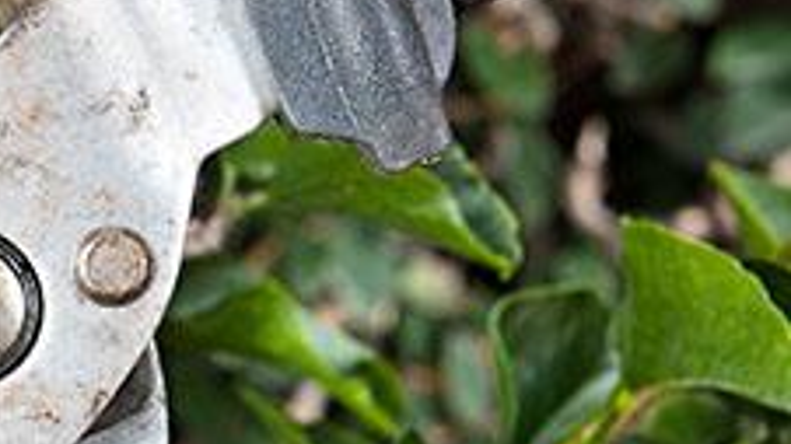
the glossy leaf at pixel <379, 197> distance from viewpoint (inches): 25.1
